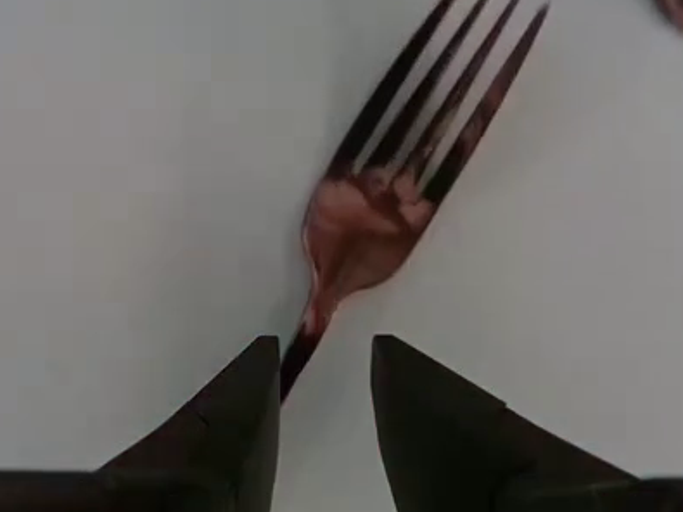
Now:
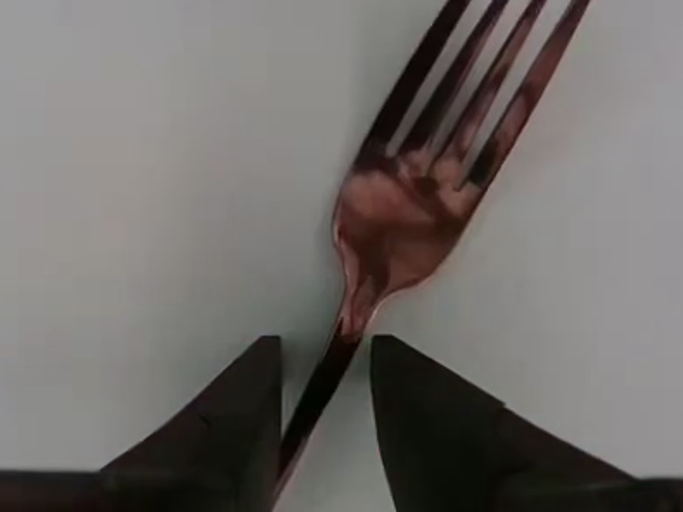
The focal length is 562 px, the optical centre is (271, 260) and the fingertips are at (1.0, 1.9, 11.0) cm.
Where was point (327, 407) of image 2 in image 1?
[294, 395]
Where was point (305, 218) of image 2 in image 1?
[279, 222]
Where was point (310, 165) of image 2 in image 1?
[285, 173]
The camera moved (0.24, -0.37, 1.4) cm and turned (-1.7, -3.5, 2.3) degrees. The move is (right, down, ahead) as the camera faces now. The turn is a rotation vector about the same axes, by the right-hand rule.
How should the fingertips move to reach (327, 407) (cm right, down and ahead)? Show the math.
In image 1: (294, 395)
Lens distortion: small
Corrected for the turn = (294, 395) rotated by (1.7, 3.5, -2.3) degrees = (333, 376)
Parallax in y = 376 − 407 = -31 px
Pixels from centre = 376 − 260 = 116 px
Depth = (focal length × move down − pixels from centre × move ahead) / parallax = (562 × (-0.37) − 116 × 1.4) / (-31) = (-207.94 − 162.4) / (-31) = -370.34 / (-31) = 11.9 cm
Right of the camera = (x − centre x) × depth / focal length = (327 − 271) × 11.9 / 562 = 1.2 cm
Down from the camera = (y − centre y) × depth / focal length = (407 − 260) × 11.9 / 562 = 3.1 cm
From the fingertips = (right, down, depth) − fingertips = (1.2, 3.1, 11.9) − (1.0, 1.9, 11.0) = (0.2, 1.2, 0.9) cm
Would closing now pinch that exact spot? maybe
